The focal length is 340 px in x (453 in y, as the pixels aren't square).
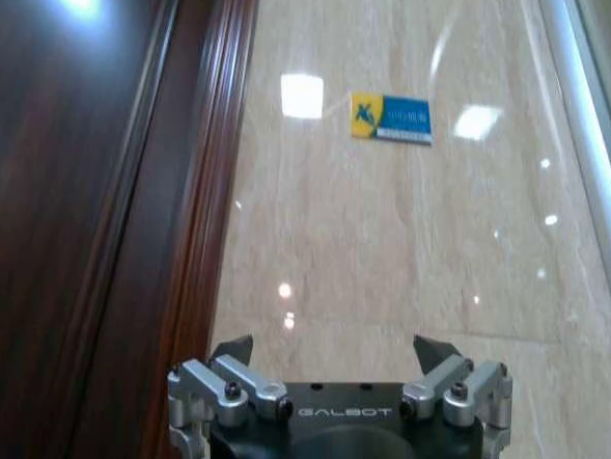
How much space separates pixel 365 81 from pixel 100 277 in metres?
0.48

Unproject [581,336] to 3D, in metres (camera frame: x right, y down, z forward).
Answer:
(0.356, 0.104, 0.418)

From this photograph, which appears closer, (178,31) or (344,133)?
(344,133)

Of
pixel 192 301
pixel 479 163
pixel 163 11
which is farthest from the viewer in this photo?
pixel 163 11

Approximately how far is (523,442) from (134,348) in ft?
1.71

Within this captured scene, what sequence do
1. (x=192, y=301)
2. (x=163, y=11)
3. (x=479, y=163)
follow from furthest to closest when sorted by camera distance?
1. (x=163, y=11)
2. (x=479, y=163)
3. (x=192, y=301)

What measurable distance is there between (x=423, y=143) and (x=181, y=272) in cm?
37.1

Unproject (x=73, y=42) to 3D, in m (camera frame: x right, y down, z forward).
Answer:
(-0.444, -0.269, 0.657)

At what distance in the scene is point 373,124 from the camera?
0.51 m

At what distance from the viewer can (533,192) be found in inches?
19.28

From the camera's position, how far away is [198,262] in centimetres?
40.9

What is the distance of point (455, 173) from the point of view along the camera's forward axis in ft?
1.62

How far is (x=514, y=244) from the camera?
0.46 m

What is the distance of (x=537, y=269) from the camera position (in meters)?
0.45

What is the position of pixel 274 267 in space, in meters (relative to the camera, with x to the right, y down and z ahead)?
(-0.040, 0.036, 0.438)

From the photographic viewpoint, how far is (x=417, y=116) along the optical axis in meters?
0.52

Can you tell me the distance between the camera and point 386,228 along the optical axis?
46.3cm

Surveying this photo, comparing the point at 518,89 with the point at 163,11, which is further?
the point at 163,11

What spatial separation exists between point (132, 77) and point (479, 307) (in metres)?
0.67

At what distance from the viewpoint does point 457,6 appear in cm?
59.5

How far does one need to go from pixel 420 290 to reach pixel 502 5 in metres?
0.46

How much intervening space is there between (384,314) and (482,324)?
0.13 metres

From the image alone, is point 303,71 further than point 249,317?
Yes
